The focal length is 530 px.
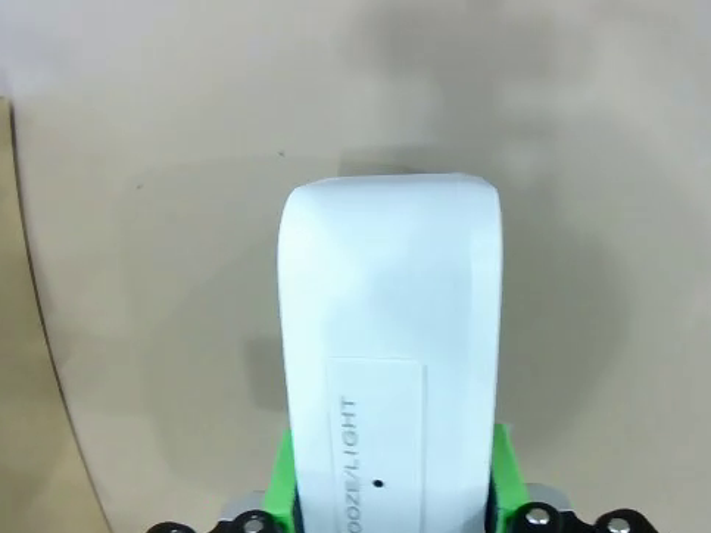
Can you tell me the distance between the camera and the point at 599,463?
0.612 ft

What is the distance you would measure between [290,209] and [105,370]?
0.498 ft

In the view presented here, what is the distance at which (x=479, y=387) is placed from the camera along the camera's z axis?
0.343ft

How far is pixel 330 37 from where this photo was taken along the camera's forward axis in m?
0.169

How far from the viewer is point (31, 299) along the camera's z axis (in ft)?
0.678

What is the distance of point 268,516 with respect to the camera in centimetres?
10.3

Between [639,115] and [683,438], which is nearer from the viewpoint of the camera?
[639,115]

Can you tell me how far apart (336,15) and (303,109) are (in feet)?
0.112

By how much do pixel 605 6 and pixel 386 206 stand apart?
0.117 m

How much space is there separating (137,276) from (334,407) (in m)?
0.124

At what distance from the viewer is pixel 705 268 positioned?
164mm

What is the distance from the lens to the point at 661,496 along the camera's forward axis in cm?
18.6

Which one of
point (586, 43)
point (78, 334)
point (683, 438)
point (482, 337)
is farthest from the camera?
point (78, 334)

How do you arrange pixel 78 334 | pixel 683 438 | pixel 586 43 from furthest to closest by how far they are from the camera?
pixel 78 334
pixel 683 438
pixel 586 43

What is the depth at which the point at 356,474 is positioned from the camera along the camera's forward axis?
11.1 cm

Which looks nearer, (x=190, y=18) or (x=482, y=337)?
(x=482, y=337)

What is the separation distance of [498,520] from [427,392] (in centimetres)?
3.3

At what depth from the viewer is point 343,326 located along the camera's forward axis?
105 millimetres

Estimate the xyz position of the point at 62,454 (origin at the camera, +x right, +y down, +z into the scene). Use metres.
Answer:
(-0.138, 0.084, 0.213)

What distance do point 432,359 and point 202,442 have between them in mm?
145

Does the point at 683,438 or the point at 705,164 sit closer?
the point at 705,164

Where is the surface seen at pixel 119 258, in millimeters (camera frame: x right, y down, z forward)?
(-93, -4, 199)

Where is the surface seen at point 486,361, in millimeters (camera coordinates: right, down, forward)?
(26, 19, 104)
